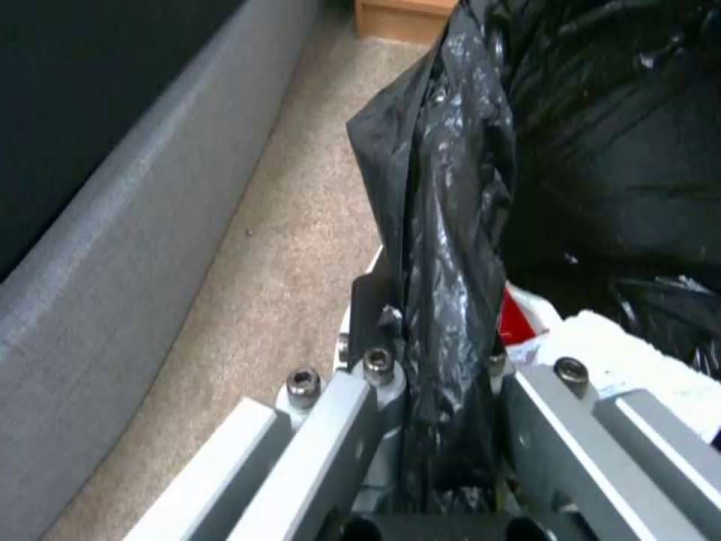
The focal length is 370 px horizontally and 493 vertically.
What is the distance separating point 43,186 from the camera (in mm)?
333

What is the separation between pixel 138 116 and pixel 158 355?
0.224 m

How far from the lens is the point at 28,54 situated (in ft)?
0.975

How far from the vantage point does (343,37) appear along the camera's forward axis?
808 millimetres

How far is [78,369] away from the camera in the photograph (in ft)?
1.209

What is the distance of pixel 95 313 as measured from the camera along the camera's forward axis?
0.372m

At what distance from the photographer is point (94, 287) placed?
1.192ft

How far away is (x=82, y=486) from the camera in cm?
43.0

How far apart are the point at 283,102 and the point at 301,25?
118mm

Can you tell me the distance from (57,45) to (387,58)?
57.7cm

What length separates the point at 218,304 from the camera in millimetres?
526

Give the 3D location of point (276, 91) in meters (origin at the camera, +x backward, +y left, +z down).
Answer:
(-0.662, 0.150, -0.249)

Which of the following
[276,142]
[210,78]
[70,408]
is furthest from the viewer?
[276,142]

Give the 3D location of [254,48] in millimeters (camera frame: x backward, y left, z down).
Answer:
(-564, 163, -263)

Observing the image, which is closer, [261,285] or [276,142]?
[261,285]

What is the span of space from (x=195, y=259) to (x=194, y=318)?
64 millimetres

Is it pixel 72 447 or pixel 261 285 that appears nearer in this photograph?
pixel 72 447

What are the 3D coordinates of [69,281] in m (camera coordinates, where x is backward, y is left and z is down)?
(-0.340, 0.272, 0.005)

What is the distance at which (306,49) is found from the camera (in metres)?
0.796

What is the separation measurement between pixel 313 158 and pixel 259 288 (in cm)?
21.0

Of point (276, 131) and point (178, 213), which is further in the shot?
point (276, 131)

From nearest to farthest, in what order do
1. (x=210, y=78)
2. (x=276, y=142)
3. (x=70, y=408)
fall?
(x=70, y=408) < (x=210, y=78) < (x=276, y=142)

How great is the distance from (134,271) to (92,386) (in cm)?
10.1
